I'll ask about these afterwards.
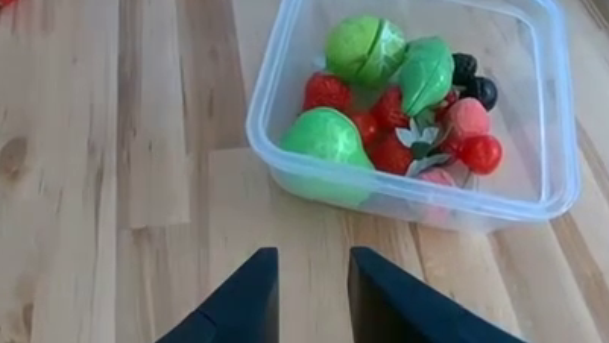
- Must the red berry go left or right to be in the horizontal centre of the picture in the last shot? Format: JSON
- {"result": "left"}
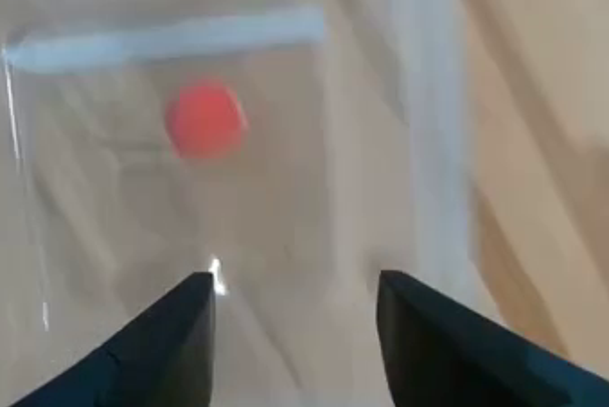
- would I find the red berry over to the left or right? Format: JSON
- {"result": "left"}
